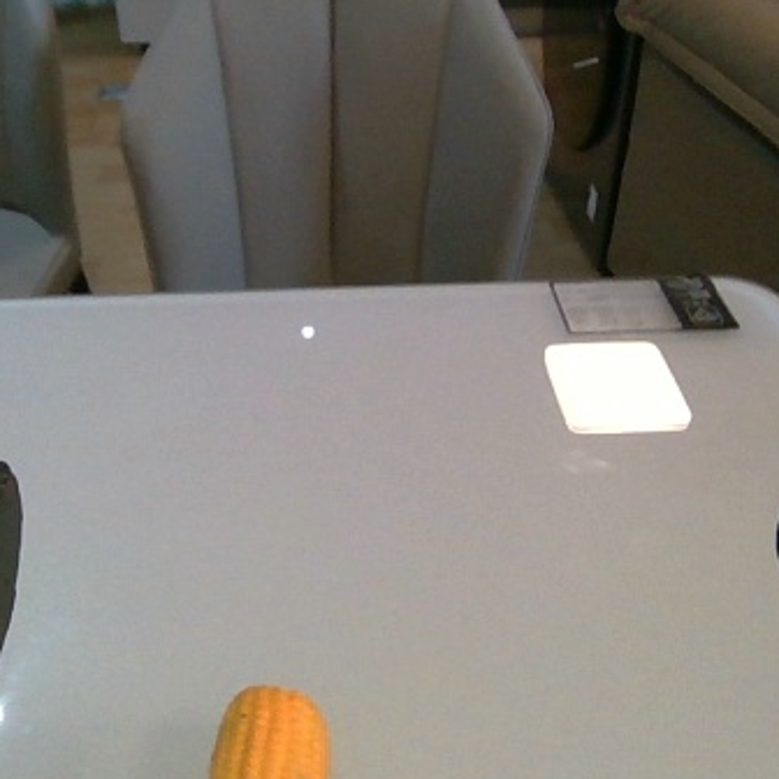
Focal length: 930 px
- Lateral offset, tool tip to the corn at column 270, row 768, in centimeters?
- 2.9 centimeters left, roughly.
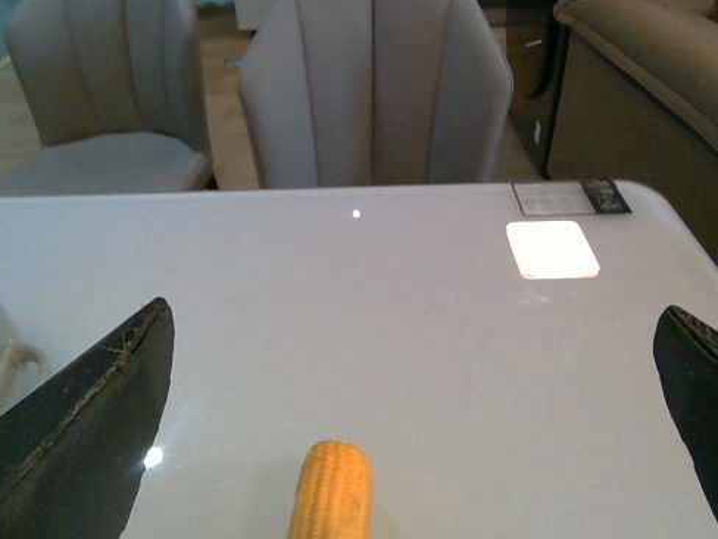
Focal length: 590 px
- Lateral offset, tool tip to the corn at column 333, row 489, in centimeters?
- 2.9 centimeters left, roughly.
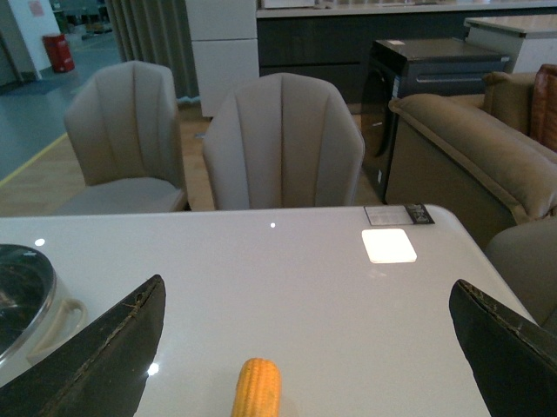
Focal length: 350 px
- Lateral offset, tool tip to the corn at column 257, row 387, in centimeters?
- 3.1 centimeters left, roughly.
